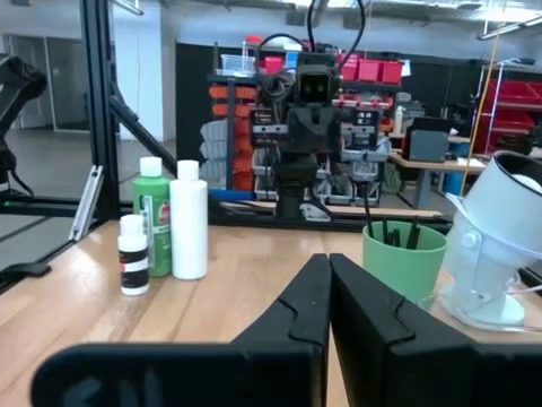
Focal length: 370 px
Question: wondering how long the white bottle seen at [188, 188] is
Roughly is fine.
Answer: 163 mm.

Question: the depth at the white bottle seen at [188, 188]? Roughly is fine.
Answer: Estimated at 477 mm.

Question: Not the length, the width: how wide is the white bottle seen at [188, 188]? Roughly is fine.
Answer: Something like 47 mm.

